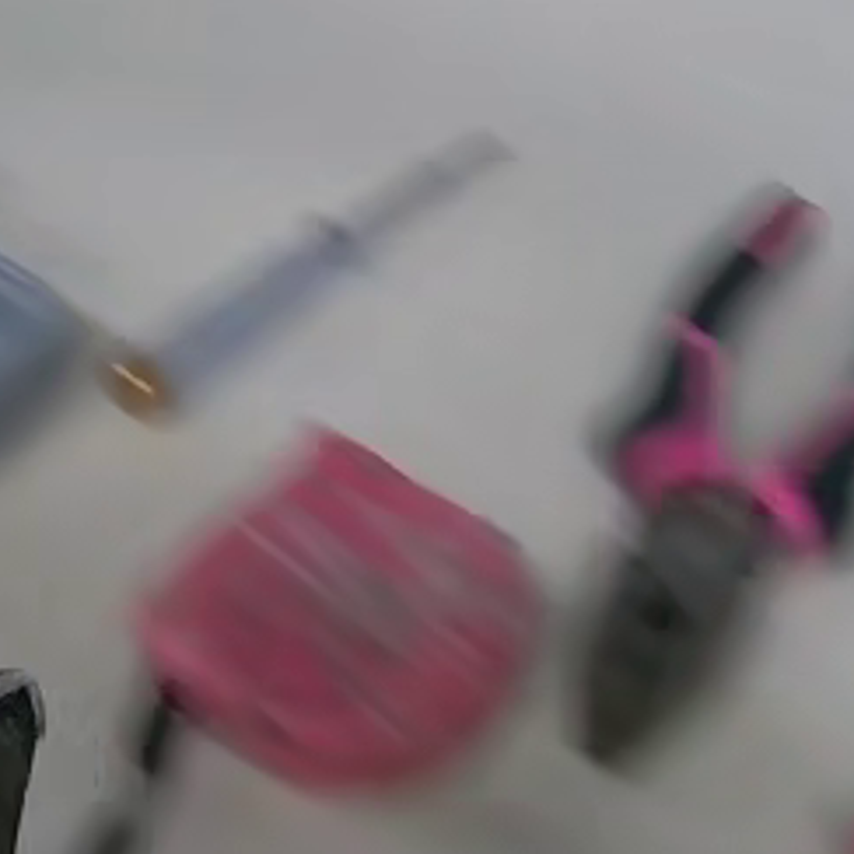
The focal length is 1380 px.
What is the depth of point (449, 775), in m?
0.231
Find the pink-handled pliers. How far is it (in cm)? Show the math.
Position in the image: (712, 509)
Opposite edges: (620, 428), (848, 542)
Apparent size = √((848 - 620)² + (542 - 428)²) = 255 px
Real size ≈ 4.8 cm
Distance = focal length · real size / apparent size = 1380 · 4.8 / 255 = 26.0 cm
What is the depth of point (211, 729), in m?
0.232
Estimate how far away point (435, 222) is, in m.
0.330
